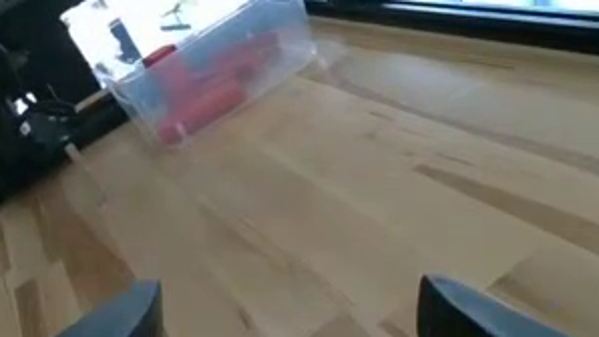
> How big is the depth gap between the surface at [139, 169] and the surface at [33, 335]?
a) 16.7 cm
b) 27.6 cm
a
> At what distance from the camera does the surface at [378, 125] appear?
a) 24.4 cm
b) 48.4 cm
b
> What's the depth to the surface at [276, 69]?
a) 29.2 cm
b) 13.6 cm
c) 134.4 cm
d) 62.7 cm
d
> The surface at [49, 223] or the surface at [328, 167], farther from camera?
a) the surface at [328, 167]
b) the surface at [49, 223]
b
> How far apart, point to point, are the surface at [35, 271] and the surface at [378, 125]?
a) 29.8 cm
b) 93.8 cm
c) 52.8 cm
a
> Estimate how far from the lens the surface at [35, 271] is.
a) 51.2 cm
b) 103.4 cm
a
